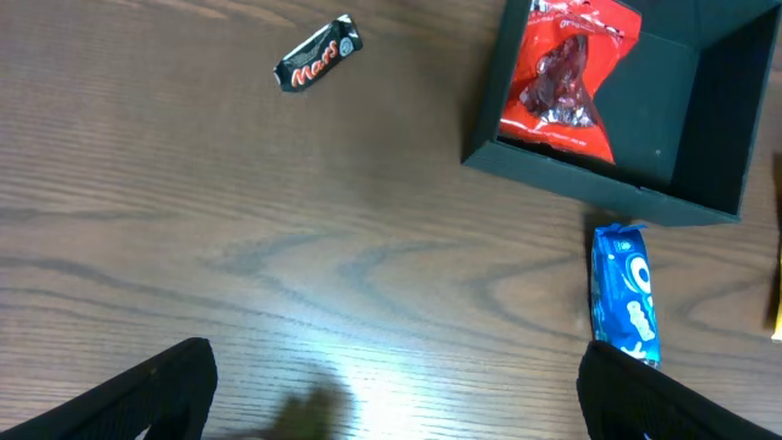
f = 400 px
> If the blue Oreo pack is your reference, is the red snack packet up or down in this image?
(a) down (b) up
b
> Which lateral side of the small sweet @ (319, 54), as seen in the photo, are the fingertips on?
(a) right (b) left
a
> vertically in the picture, does the blue Oreo pack go down or up to reach the small sweet?
(a) down (b) up
b
> If the robot picked up the red snack packet, which horizontal direction would it need to carry it to reach the small sweet?
(a) right (b) left
b
> which way should the gripper go, right or left, to line up with the blue Oreo pack?
(a) right (b) left
a
